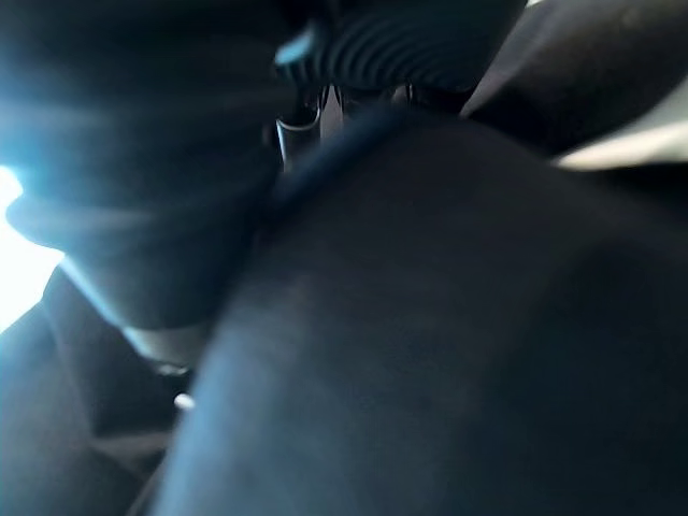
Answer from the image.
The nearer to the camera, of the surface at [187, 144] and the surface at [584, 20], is the surface at [187, 144].
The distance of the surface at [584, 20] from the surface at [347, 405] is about 14cm.
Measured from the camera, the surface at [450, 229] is 7cm away.
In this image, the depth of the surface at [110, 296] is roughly 6cm.
